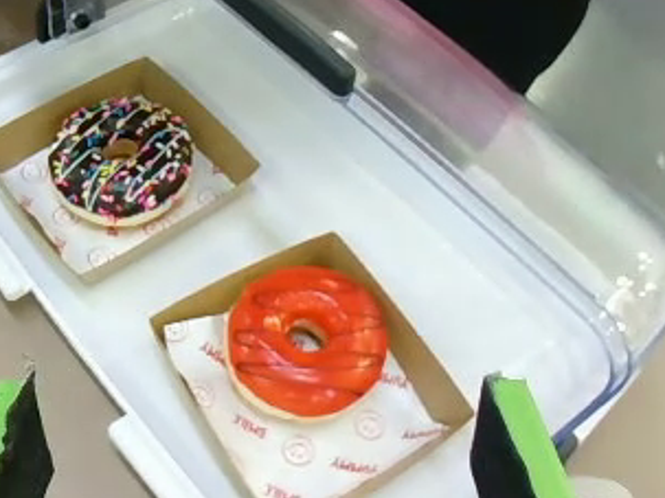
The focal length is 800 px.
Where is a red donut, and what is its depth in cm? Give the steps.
Position in the image: (308, 334)
Edges: (227, 342), (387, 342)
Size in pixels = 387 - 227 = 160 px
Physical size: about 9.0 cm
Distance from the camera = focal length * physical size / size in pixels = 800 * 9.0 / 160 = 45.0 cm
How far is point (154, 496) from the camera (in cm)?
40.8
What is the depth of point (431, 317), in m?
0.483
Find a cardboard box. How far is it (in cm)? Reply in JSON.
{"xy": [29, 132], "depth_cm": 52.4}
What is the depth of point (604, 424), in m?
0.448
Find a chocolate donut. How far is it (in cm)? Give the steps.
Position in the image: (121, 154)
Edges: (49, 160), (192, 160)
Size in pixels = 192 - 49 = 143 px
Physical size: about 9.2 cm
Distance from the camera = focal length * physical size / size in pixels = 800 * 9.2 / 143 = 51.5 cm
